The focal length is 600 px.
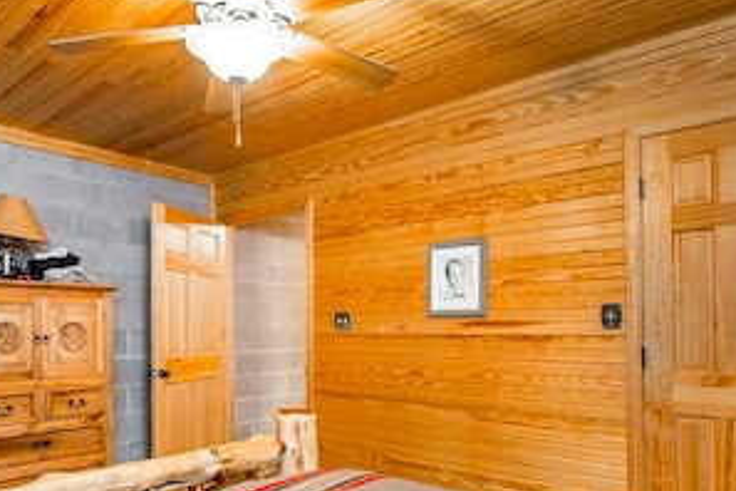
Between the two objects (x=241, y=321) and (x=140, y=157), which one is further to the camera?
(x=241, y=321)

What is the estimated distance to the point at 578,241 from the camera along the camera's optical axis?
2.93 meters

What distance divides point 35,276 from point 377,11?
217 centimetres

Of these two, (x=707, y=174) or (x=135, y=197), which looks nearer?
(x=707, y=174)

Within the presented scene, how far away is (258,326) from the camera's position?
16.8 ft

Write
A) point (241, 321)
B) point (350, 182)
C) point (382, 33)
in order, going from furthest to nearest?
point (241, 321) → point (350, 182) → point (382, 33)

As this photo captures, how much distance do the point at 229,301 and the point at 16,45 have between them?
2147mm

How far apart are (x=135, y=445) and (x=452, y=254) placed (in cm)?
236

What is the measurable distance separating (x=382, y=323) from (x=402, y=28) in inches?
64.1

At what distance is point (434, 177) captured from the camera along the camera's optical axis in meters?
3.42

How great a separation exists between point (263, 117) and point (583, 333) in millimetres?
1978

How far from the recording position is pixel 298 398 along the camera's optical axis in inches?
213

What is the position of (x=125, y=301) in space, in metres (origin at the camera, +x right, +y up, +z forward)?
(-1.65, -0.38, 3.83)

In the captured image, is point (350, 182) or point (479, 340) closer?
point (479, 340)

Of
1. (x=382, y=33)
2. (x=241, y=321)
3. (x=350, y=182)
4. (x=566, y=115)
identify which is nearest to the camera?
(x=382, y=33)

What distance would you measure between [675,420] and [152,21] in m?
2.61

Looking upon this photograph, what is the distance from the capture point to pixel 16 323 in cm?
279

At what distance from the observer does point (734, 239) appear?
259 cm

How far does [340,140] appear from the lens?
381cm

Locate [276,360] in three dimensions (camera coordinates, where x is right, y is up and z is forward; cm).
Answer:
(-86, -106, 527)

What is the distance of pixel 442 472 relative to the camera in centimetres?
318

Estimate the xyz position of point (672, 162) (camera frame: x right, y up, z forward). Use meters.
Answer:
(1.22, 0.31, 2.75)

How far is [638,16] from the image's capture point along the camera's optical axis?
8.60 ft
